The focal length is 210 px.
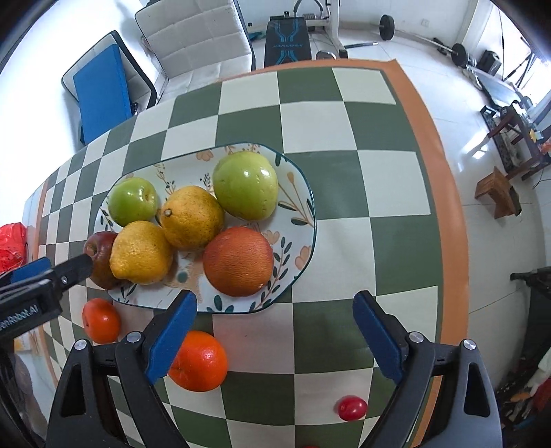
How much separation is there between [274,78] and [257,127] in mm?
93

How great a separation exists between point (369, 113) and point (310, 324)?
0.245 metres

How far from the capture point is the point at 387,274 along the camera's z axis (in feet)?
0.588

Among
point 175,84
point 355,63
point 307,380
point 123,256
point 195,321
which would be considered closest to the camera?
point 123,256

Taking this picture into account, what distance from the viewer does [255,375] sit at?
0.181 meters

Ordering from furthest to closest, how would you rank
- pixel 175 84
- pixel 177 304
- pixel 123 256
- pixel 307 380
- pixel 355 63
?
pixel 175 84 > pixel 355 63 > pixel 307 380 > pixel 123 256 > pixel 177 304

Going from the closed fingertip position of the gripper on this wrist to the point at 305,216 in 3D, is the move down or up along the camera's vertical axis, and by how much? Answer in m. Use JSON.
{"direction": "up", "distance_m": 0.051}

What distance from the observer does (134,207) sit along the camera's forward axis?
176mm

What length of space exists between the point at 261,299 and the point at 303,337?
0.194 ft

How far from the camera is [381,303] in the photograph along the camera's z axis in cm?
17.6

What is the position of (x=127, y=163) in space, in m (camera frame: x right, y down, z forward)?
(-0.219, -0.106, 0.252)

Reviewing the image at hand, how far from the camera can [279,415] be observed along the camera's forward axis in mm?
168

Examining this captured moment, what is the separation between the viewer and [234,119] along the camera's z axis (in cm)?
23.2

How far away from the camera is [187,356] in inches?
5.82

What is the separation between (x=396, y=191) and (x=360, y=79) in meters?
0.173

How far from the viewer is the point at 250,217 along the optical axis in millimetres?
169

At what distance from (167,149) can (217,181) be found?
14.4 centimetres

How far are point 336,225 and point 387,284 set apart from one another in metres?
0.077

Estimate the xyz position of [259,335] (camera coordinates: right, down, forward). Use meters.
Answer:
(-0.013, 0.097, 0.188)

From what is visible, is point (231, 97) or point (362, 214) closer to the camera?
point (362, 214)

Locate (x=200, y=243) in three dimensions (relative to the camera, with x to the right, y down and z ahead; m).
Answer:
(-0.059, 0.008, 0.164)

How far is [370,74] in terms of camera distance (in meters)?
0.219

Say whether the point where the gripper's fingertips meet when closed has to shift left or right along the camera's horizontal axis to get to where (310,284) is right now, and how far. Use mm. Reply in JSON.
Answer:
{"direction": "right", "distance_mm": 32}

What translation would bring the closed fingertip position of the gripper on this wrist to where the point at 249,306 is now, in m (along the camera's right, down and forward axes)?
(-0.021, 0.023, 0.039)

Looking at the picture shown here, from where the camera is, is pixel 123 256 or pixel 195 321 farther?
pixel 195 321

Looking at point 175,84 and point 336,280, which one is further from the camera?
point 175,84

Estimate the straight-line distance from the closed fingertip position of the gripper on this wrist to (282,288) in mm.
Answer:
37
